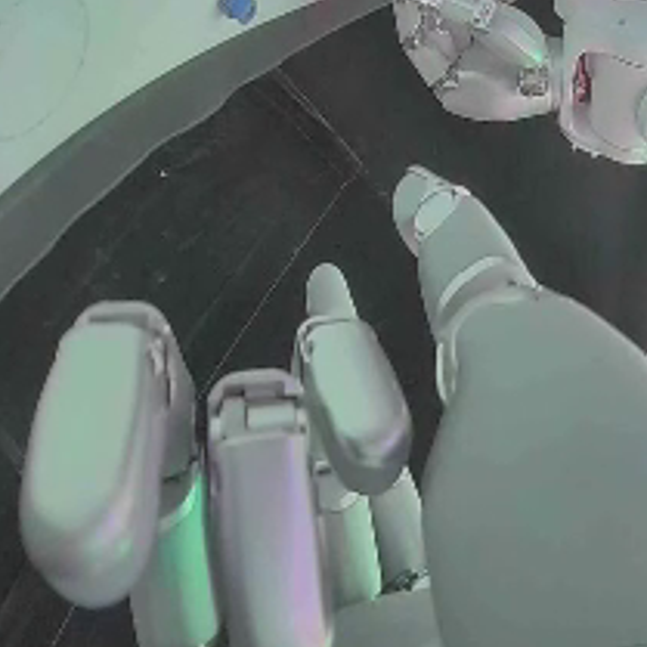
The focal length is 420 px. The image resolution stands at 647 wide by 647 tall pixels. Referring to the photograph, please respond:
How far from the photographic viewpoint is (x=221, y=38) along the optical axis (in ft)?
0.96

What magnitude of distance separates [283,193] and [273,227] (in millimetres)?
63

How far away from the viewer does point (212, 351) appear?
31.83 inches

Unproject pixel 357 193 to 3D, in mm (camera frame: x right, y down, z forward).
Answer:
(73, -240, 955)

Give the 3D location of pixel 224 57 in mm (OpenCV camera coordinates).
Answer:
(-90, -172, 324)

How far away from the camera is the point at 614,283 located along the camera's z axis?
1.04 metres

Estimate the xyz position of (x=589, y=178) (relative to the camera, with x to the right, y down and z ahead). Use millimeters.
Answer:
(688, -325, 926)

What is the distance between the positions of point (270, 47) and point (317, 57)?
611 millimetres

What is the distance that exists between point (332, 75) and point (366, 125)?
0.13 metres

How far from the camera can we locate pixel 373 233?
95.4 centimetres

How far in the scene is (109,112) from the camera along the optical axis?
24.4 cm

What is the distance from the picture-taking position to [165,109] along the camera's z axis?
30.3 cm

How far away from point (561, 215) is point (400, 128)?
1.554 ft

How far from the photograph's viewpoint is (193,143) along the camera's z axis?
30.57 inches

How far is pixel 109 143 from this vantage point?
26.6 cm

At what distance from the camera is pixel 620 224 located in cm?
95.6

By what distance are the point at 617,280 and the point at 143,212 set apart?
1234mm
